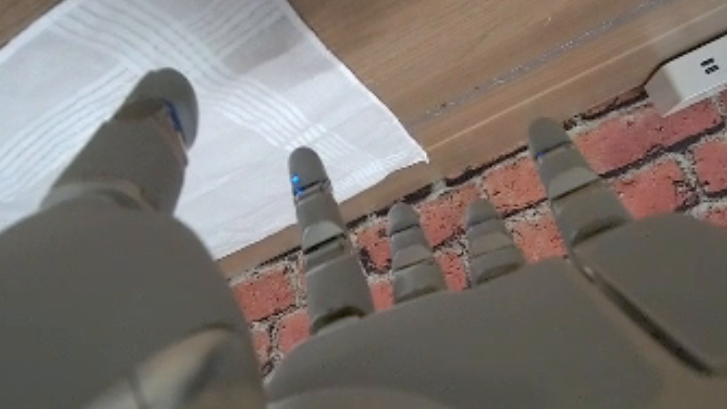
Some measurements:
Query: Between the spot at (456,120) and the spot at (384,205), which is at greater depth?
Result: spot at (384,205)
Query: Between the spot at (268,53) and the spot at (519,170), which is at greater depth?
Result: spot at (519,170)
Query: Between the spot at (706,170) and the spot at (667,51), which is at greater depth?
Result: spot at (706,170)
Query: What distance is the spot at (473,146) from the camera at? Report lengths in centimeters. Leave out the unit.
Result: 56.2
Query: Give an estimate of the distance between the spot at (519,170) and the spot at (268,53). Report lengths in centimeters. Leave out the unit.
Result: 49.2
